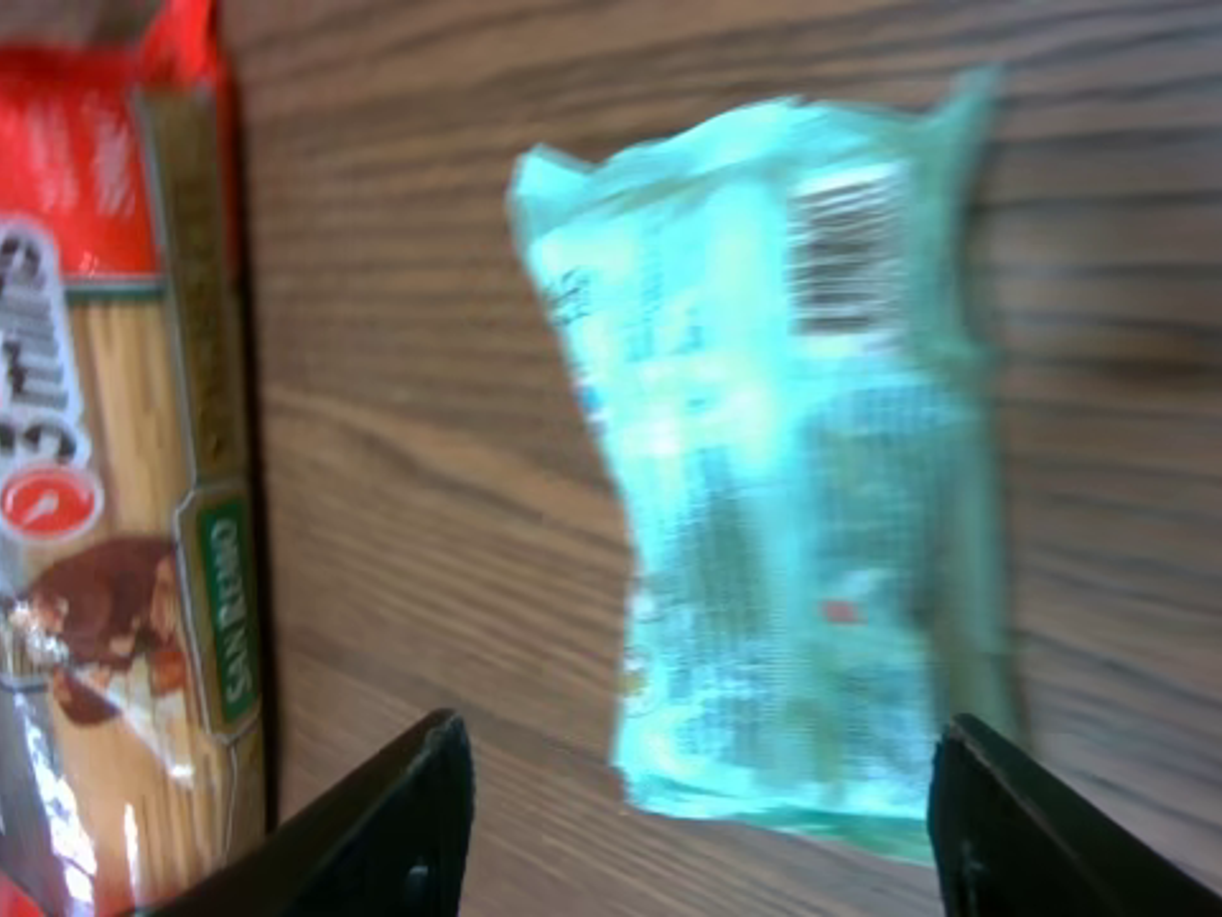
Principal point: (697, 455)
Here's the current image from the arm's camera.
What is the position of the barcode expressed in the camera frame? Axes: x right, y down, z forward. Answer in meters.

[0.022, -0.037, 0.123]

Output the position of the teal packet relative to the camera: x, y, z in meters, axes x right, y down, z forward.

[0.007, -0.031, 0.127]

